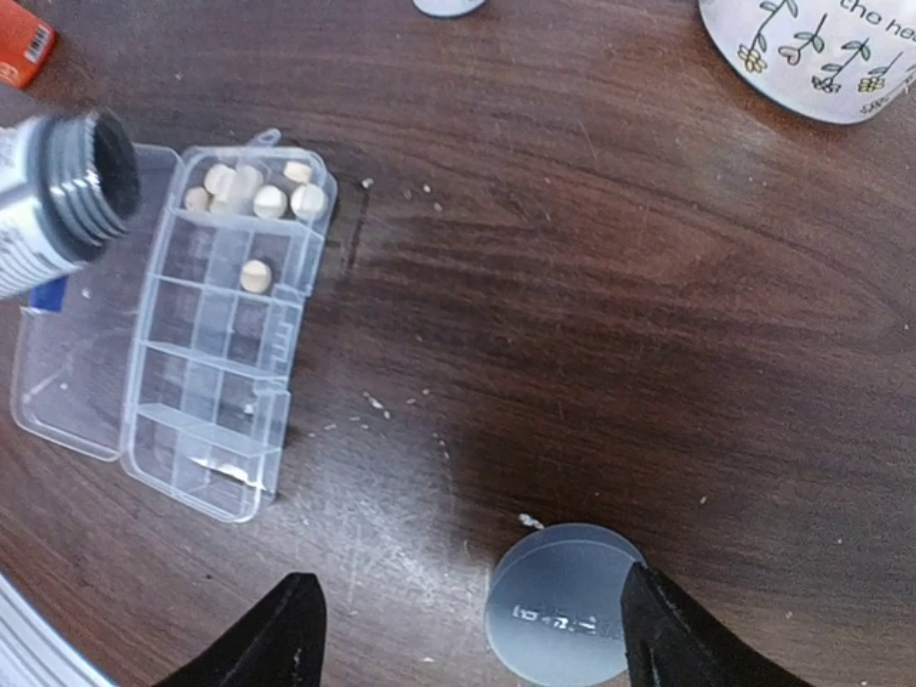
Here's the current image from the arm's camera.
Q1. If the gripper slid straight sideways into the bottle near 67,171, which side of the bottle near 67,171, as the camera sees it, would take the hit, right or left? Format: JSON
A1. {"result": "right"}

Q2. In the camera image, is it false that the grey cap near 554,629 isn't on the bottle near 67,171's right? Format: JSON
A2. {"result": "yes"}

